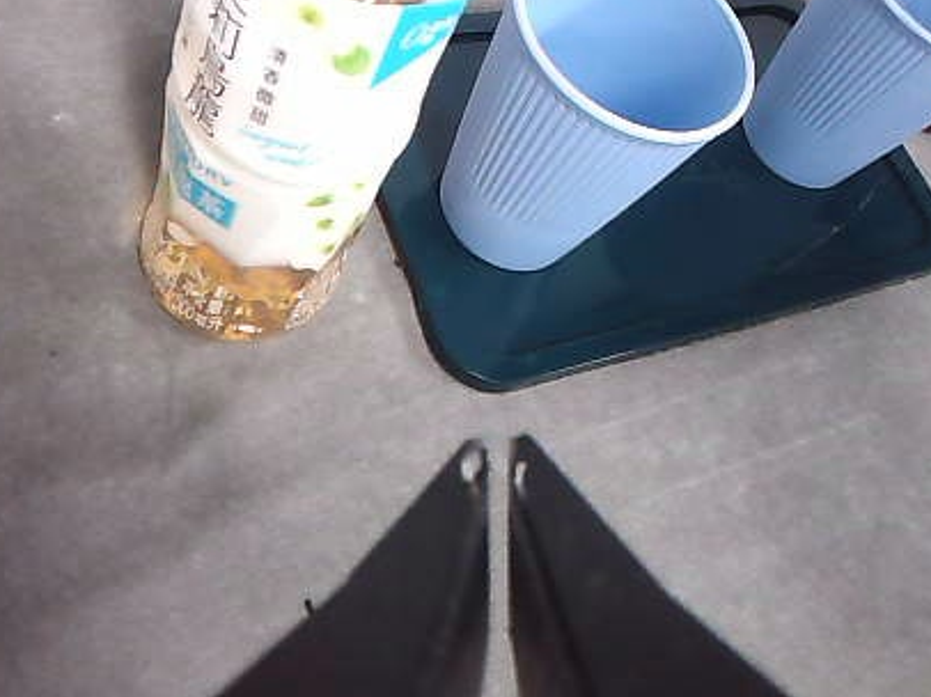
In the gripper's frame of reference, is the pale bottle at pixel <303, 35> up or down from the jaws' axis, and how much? 0.032 m up
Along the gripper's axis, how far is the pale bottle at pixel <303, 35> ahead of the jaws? 0.108 m
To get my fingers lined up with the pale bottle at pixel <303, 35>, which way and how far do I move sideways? 0.041 m left
